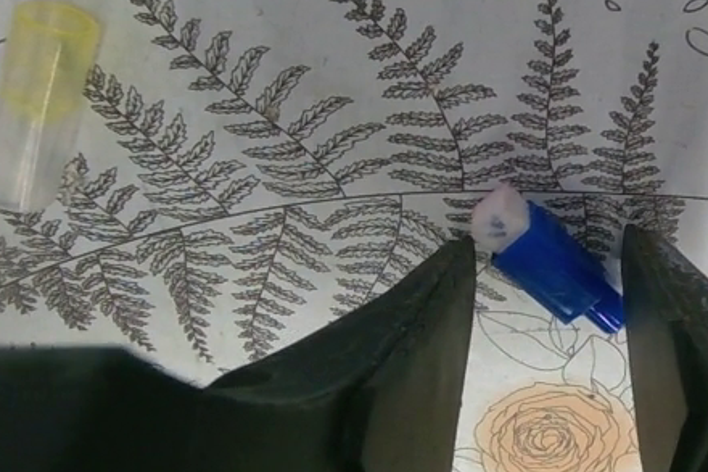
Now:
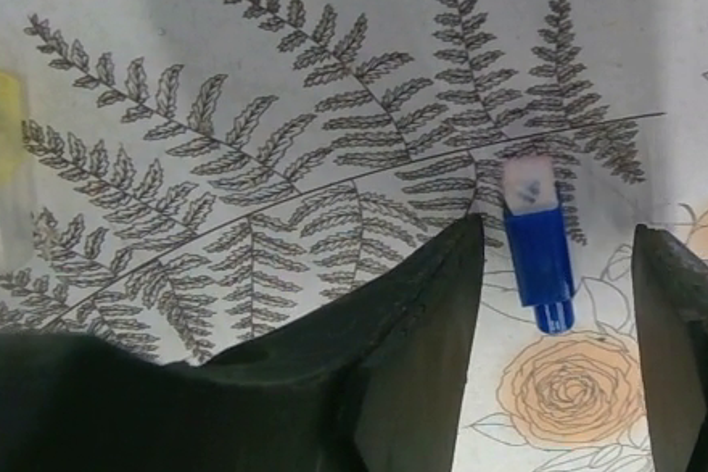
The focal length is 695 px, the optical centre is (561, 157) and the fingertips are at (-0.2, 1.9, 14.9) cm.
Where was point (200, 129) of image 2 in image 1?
[265, 113]
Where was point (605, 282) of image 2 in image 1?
[611, 343]
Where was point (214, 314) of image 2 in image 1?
[219, 295]
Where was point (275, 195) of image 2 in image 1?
[320, 193]
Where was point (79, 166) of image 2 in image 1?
[130, 121]
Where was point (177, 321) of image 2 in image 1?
[179, 294]
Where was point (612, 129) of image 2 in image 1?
[661, 203]
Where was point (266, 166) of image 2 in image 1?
[319, 163]
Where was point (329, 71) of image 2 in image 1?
[411, 88]
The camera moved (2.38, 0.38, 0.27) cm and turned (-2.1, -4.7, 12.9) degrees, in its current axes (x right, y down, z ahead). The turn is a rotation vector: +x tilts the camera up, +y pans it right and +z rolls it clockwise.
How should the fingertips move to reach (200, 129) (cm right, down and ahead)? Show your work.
In image 1: (265, 113)
Lens distortion: small
Corrected for the turn = (265, 113) rotated by (2.1, 4.7, -12.9) degrees = (324, 148)
Shift in x = 324 - 200 = 124 px
Pixels from centre = 324 - 561 = -237 px
Depth = (focal length · move right - pixels from centre · move ahead) / shift = (695 · 2.38 - (-237) · 0.27) / 124 = (1654.1 - (-63.99)) / 124 = 1718.09 / 124 = 13.9 cm
Right of the camera = (x - centre x) · depth / focal length = (200 - 561) · 13.9 / 695 = -7.2 cm
Down from the camera = (y - centre y) · depth / focal length = (129 - 157) · 13.9 / 695 = -0.6 cm
From the fingertips = (right, down, depth) - fingertips = (-7.2, -0.6, 13.9) - (-0.2, 1.9, 14.9) = (-7.0, -2.5, -1.0) cm
Is that point where the fingertips would close? no
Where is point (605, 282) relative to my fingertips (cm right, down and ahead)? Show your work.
In image 1: (611, 343)
Lens distortion: small
Corrected for the turn = (611, 343) rotated by (2.1, 4.7, -12.9) degrees = (705, 296)
Shift in x = 705 - 605 = 100 px
Pixels from centre = 705 - 561 = 144 px
Depth = (focal length · move right - pixels from centre · move ahead) / shift = (695 · 2.38 - 144 · 0.27) / 100 = (1654.1 - 38.88) / 100 = 1615.22 / 100 = 16.2 cm
Right of the camera = (x - centre x) · depth / focal length = (605 - 561) · 16.2 / 695 = 1.0 cm
Down from the camera = (y - centre y) · depth / focal length = (282 - 157) · 16.2 / 695 = 2.9 cm
From the fingertips = (right, down, depth) - fingertips = (1.0, 2.9, 16.2) - (-0.2, 1.9, 14.9) = (1.2, 1.0, 1.3) cm
Is that point where the fingertips would close? maybe
